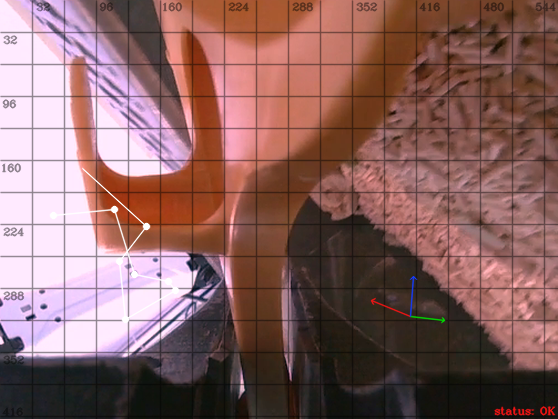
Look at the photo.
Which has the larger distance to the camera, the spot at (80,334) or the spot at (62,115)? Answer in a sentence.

Measured from the camera, the farther of the spot at (80,334) and the spot at (62,115) is the spot at (62,115).

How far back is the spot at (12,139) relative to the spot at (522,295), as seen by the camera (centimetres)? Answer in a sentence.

The difference in camera distance, the spot at (12,139) minus the spot at (522,295), is 57.1 centimeters.

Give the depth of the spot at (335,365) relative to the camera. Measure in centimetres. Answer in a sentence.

From the viewpoint of this photo, the spot at (335,365) is 7.4 centimeters away.

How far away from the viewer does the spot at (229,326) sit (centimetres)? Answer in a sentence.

Relative to the camera, the spot at (229,326) sits at a depth of 9.4 centimeters.

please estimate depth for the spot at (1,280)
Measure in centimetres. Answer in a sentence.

The estimated depth of the spot at (1,280) from the camera is 75.6 centimeters.

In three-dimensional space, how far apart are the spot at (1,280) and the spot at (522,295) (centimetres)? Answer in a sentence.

The distance separating the spot at (1,280) and the spot at (522,295) is roughly 86.0 centimeters.

